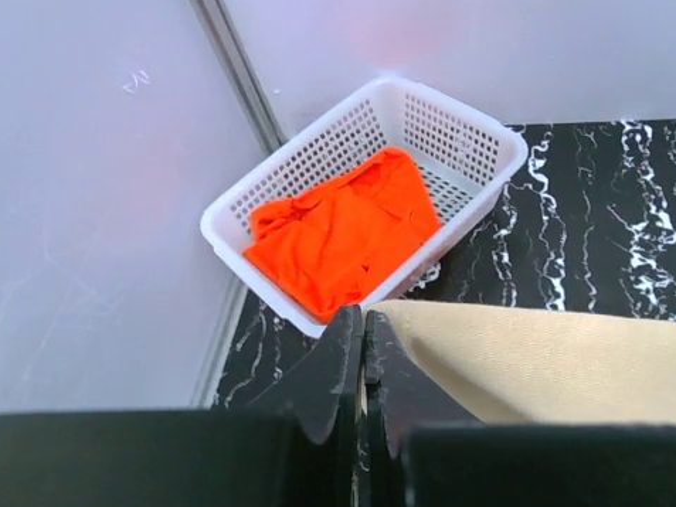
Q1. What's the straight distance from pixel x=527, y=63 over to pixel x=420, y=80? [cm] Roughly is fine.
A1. 15 cm

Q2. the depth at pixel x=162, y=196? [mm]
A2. 646 mm

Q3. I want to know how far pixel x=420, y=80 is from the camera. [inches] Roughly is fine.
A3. 30 in

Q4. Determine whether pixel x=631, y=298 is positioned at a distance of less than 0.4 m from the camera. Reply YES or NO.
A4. NO

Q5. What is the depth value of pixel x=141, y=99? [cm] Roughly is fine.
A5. 61 cm

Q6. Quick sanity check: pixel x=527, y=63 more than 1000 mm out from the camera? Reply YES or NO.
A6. NO

